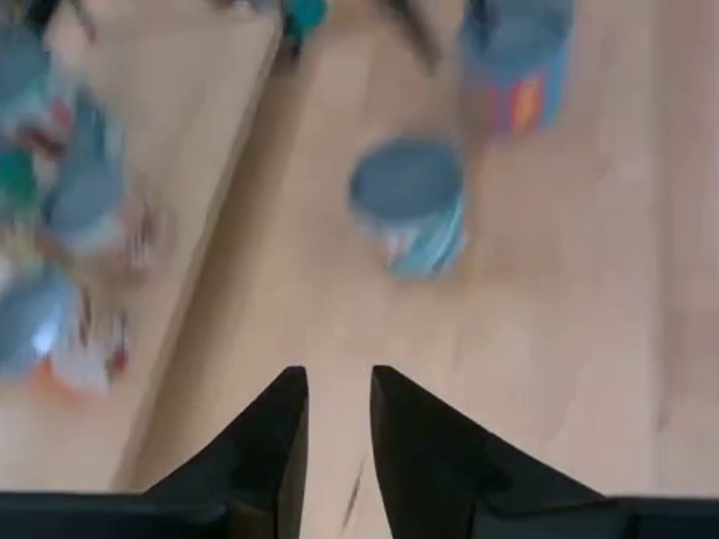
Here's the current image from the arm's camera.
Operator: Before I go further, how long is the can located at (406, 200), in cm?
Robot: 8.7 cm
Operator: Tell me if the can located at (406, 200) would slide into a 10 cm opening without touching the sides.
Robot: yes
